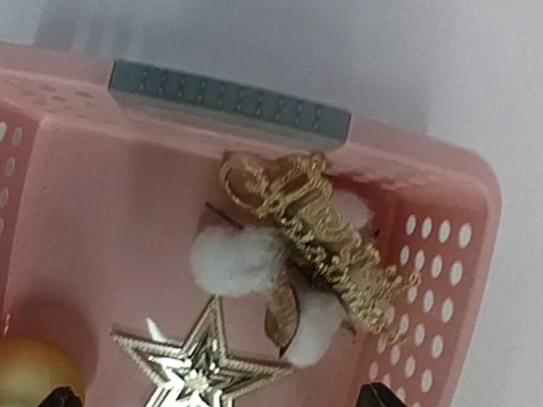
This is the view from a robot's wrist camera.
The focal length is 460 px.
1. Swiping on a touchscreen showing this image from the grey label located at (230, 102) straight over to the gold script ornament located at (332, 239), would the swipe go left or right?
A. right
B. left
A. right
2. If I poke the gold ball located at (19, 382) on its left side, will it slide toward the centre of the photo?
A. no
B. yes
B. yes
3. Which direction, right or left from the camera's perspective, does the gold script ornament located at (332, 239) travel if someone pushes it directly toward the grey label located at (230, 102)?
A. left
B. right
A. left
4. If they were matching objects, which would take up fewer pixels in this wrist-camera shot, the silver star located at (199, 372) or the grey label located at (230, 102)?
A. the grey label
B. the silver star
B. the silver star
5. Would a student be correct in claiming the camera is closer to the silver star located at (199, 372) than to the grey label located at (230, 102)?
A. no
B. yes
A. no
